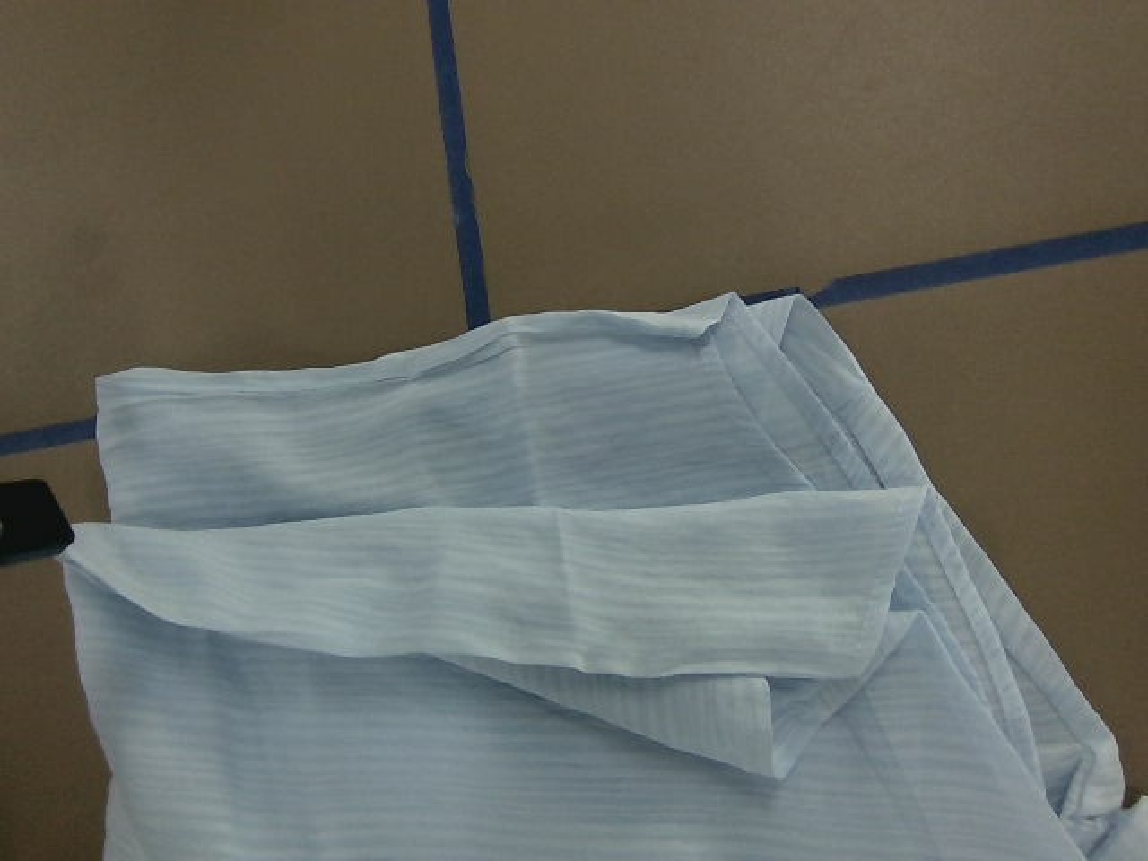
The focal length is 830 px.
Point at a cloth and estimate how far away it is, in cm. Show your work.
Position in the image: (583, 583)
Endpoints: (67, 577), (1000, 577)
Size in the image = 1000 - 67 = 933 px
True size ≈ 34.3 cm
Depth = focal length × true size / size in the image = 830 × 34.3 / 933 = 30.5 cm
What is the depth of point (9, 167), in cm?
39.6
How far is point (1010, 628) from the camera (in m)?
0.277
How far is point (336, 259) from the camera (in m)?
0.353
